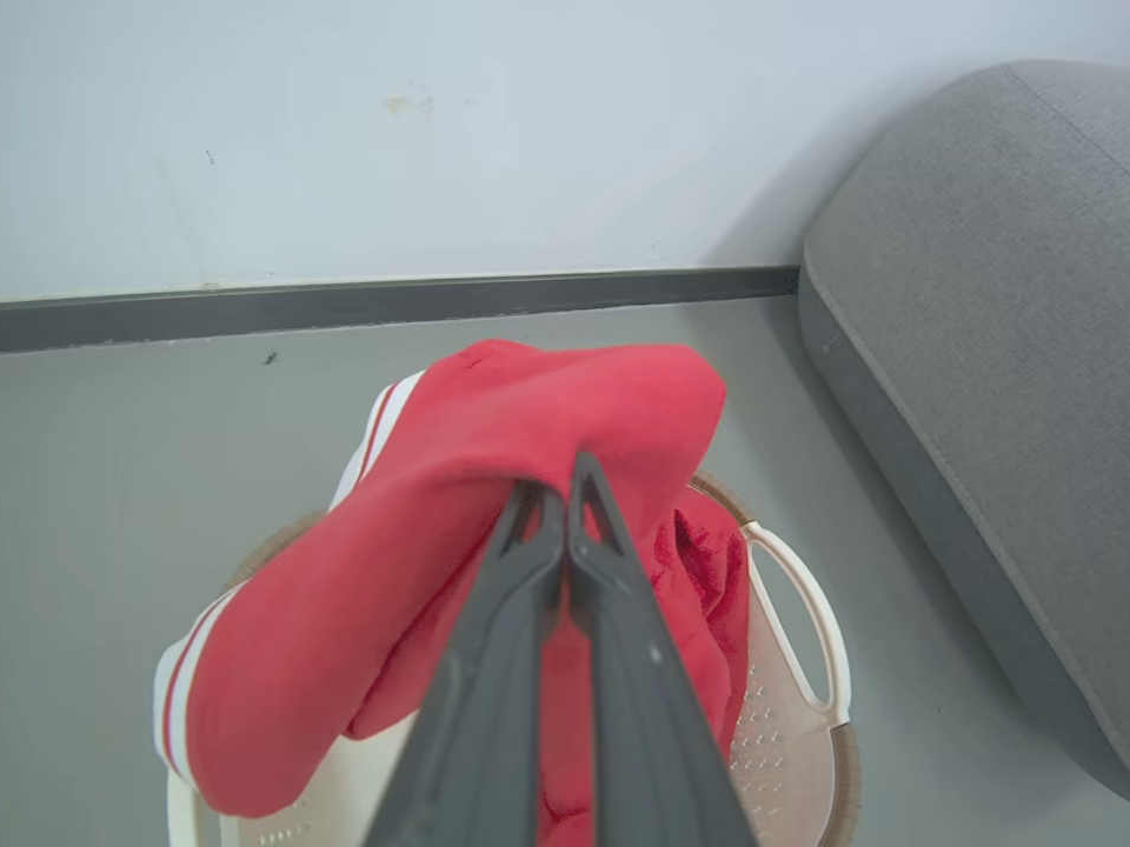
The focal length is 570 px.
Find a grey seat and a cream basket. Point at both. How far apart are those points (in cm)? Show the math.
Grey seat: at (1074, 377), depth ≈ 36.5 cm
Cream basket: at (783, 760), depth ≈ 32.7 cm
Gap in the image plane ≈ 31.1 cm
Depth gap = 36.5 − 32.7 = 3.8 cm
Straight-line distance = √(gap in the image plane² + depth gap²) = √(31.1² + 3.8²) = 31.3 cm
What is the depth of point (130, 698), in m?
0.343
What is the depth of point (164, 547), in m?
0.390
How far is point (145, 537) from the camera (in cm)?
38.9
